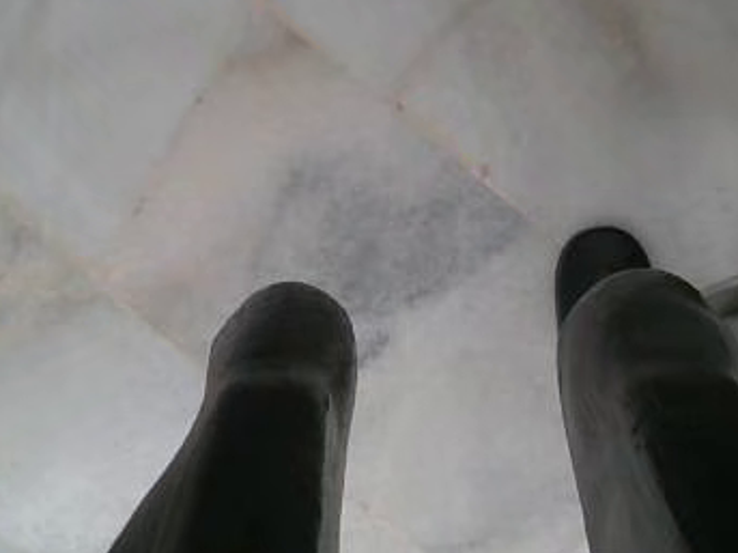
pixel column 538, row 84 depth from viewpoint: 58 centimeters.
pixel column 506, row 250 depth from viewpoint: 60 centimeters.
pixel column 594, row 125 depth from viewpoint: 58 centimeters.
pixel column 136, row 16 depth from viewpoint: 63 centimeters.
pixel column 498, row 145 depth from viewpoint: 59 centimeters.
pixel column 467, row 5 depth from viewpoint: 59 centimeters.
